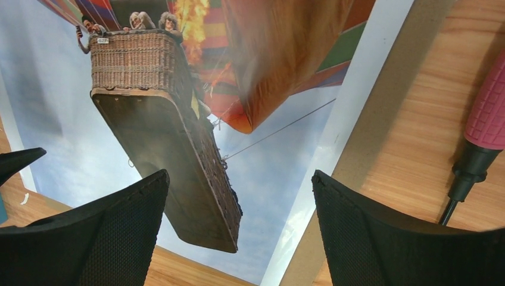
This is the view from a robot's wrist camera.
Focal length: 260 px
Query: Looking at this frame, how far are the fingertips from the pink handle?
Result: Around 5.1 inches
